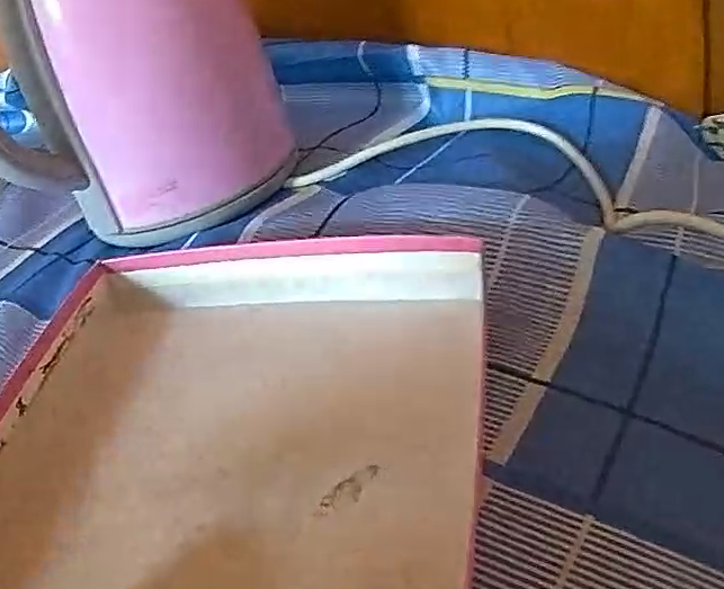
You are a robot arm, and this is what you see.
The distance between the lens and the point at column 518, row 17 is 44 centimeters.
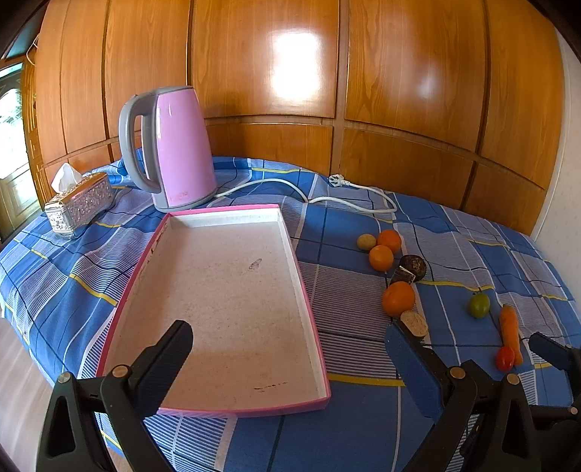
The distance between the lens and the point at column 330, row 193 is 49 centimeters.
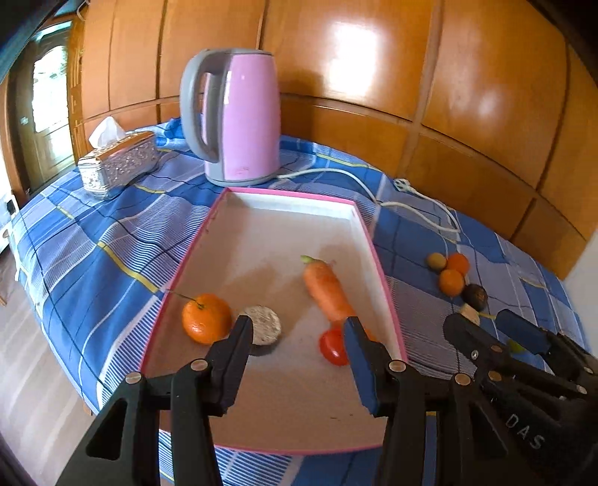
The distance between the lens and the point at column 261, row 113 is 30 centimeters.
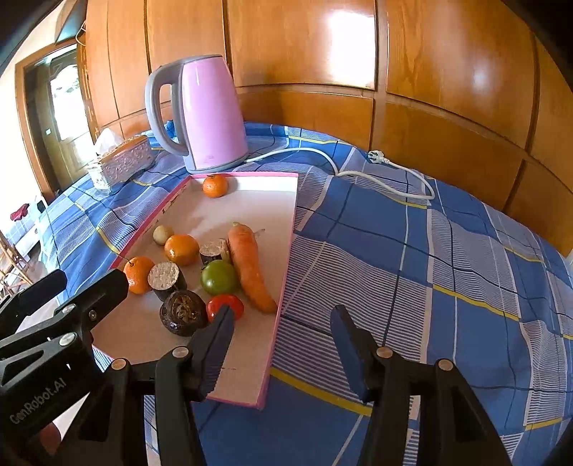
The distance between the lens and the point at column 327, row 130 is 45 centimeters.
